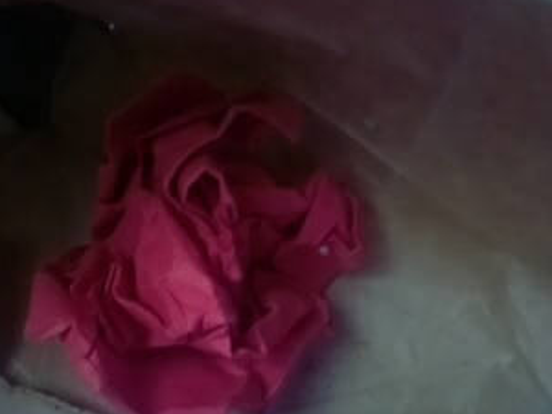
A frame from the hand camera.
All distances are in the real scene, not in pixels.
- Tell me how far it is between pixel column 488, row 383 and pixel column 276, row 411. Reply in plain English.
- A string stretched from pixel column 488, row 383 to pixel column 276, row 411 would measure 4.8 centimeters.
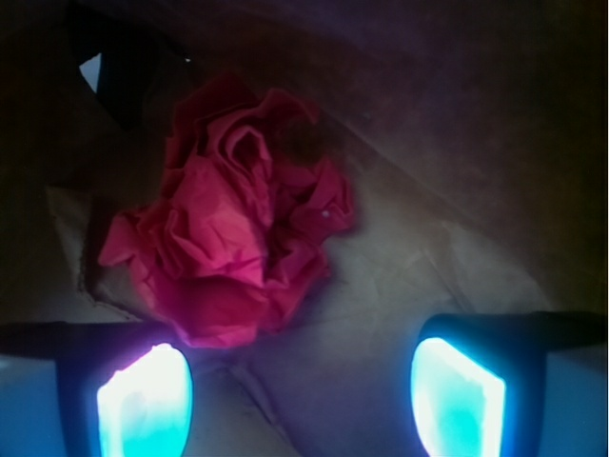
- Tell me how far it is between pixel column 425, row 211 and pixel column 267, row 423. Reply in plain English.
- A string stretched from pixel column 425, row 211 to pixel column 267, row 423 would measure 7.9 centimeters.
